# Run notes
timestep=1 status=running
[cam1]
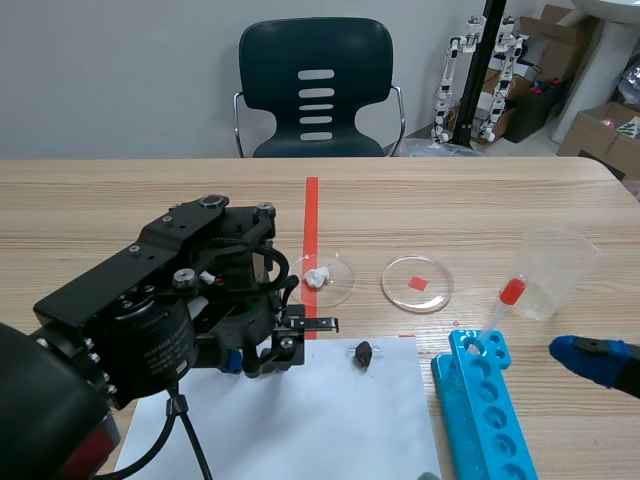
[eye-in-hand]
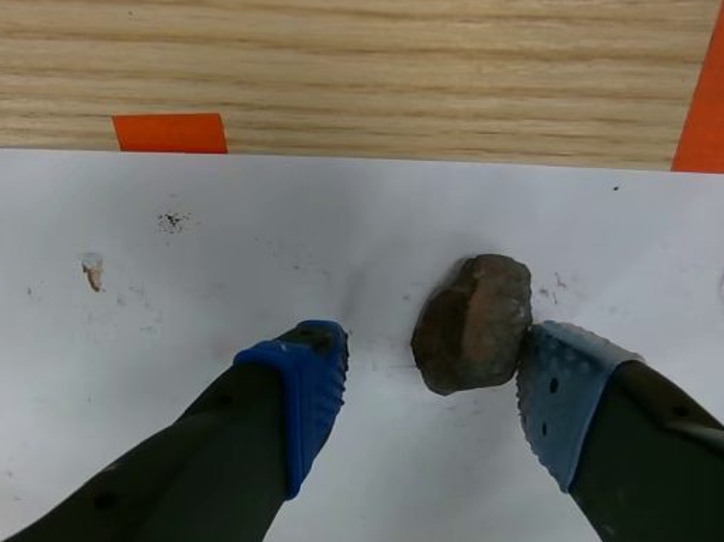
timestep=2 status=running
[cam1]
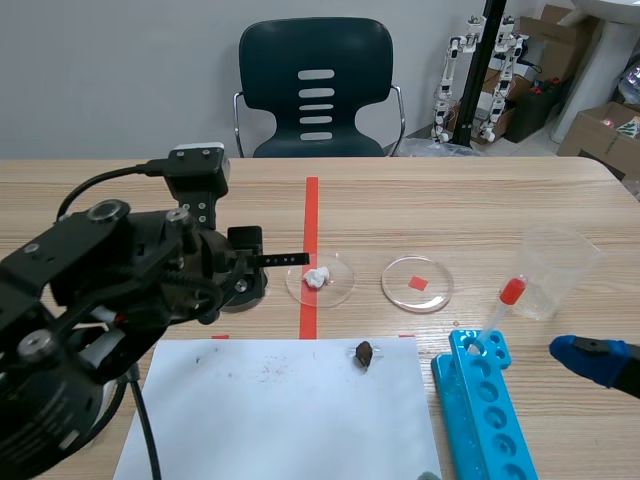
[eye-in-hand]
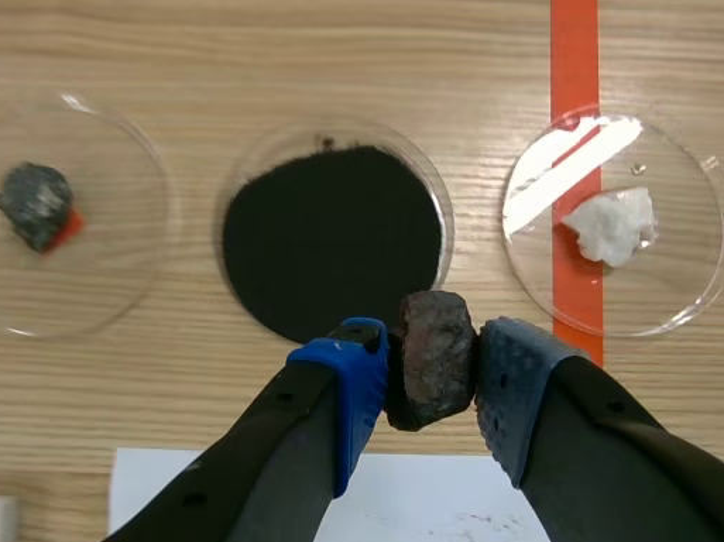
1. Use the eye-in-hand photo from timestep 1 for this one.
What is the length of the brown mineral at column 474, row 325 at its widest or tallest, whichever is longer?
32 mm
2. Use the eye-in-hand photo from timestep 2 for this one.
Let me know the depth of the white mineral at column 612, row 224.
204 mm
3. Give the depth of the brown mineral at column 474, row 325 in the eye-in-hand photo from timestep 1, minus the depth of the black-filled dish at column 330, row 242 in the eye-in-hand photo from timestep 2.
-96 mm
